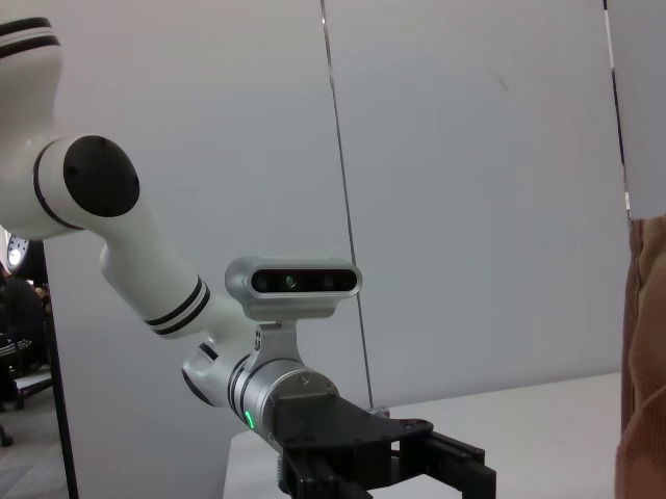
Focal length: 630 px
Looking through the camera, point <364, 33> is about 86.1cm away.
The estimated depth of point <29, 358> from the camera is 287.6cm.
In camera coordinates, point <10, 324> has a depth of 283.3cm.
